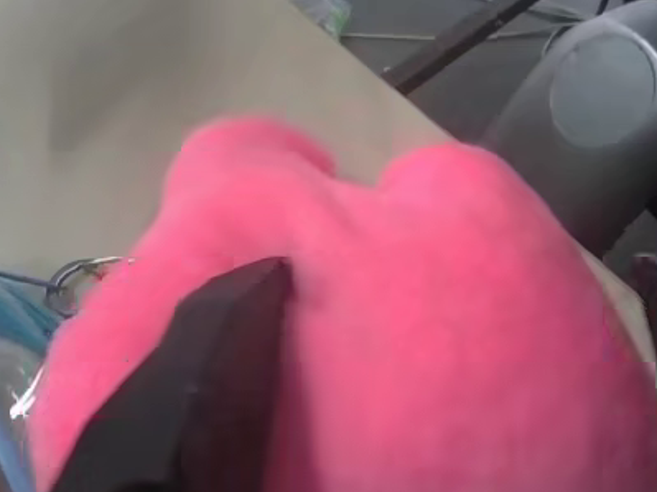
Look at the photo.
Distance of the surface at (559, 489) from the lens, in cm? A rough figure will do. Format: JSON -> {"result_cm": 8}
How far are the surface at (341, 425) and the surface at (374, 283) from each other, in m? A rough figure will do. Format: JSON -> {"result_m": 0.02}
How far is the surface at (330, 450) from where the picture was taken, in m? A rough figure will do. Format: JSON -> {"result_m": 0.08}
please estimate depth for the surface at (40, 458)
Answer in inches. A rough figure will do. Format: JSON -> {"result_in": 4}
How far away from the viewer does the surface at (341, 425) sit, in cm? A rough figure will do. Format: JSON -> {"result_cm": 8}
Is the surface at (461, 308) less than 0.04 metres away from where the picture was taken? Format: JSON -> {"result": false}
